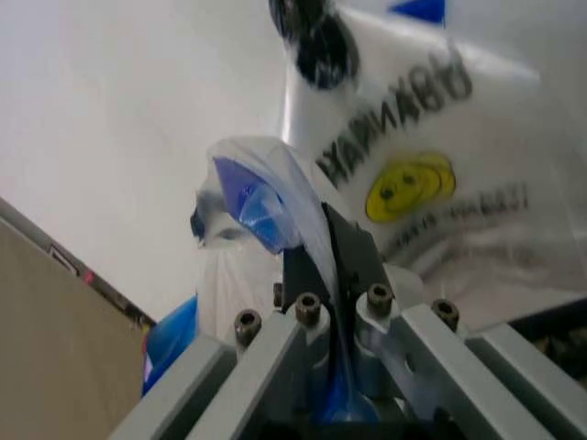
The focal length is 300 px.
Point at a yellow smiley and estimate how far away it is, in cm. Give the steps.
Pixel: (415, 179)
Endpoints: (366, 201), (450, 165)
Apparent size = sqrt((450 - 366)^2 + (201 - 165)^2) = 91 px
True size ≈ 11.1 cm
Distance = focal length * true size / apparent size = 300 * 11.1 / 91 = 36.6 cm
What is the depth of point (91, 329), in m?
1.824
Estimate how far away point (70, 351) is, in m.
1.736
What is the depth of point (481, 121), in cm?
29.3
